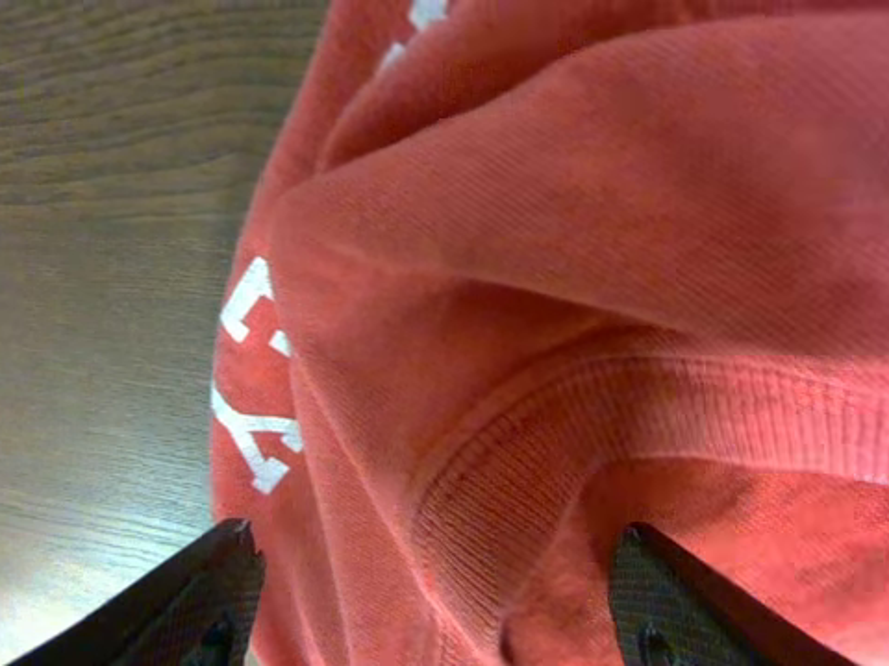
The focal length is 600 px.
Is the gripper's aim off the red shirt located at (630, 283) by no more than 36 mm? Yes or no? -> No.
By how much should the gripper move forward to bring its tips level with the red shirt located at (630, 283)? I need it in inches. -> About 0.5 in.
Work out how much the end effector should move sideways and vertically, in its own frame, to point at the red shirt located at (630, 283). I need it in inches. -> 1.2 in to the right and 1.6 in up.
